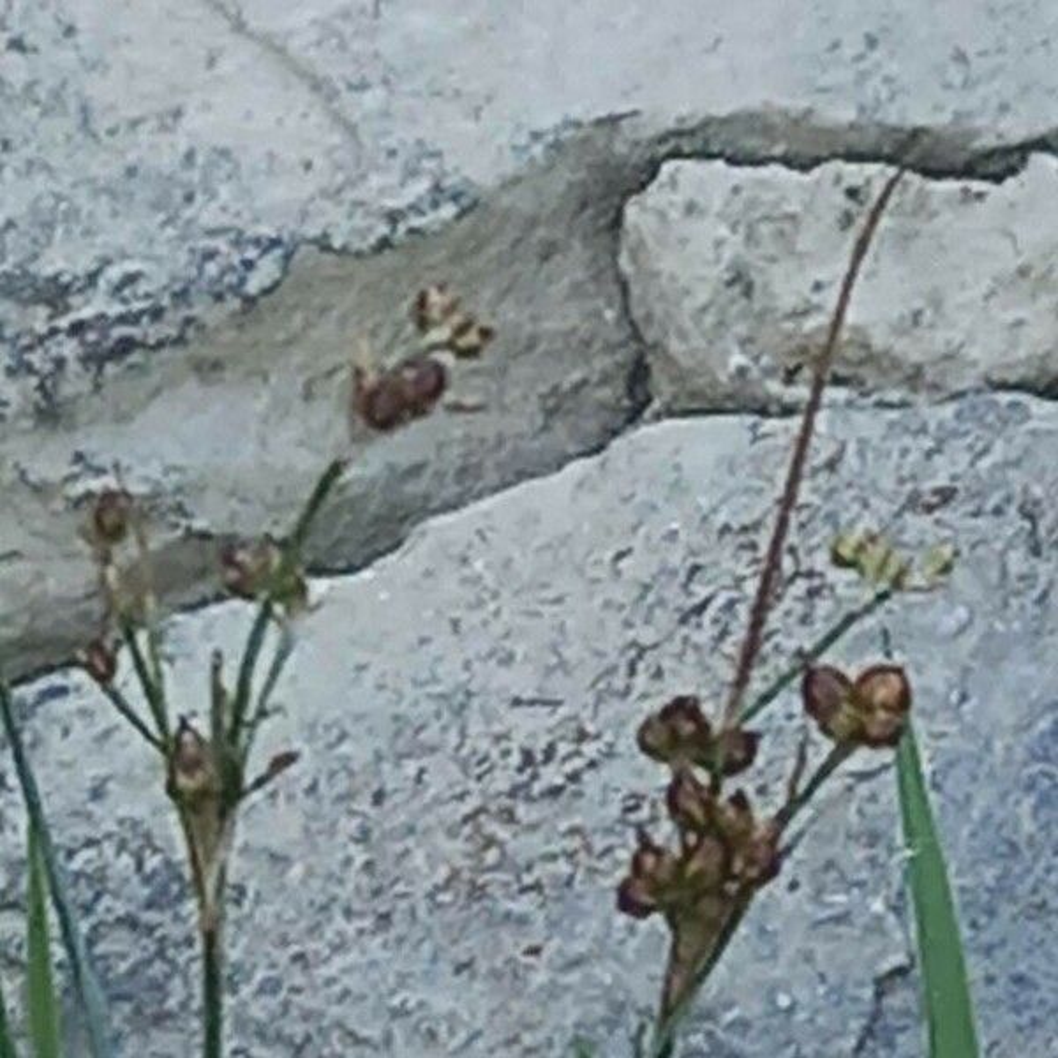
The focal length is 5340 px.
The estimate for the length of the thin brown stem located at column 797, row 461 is 3 cm.
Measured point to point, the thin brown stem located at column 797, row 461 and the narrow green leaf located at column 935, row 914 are 4 cm apart.
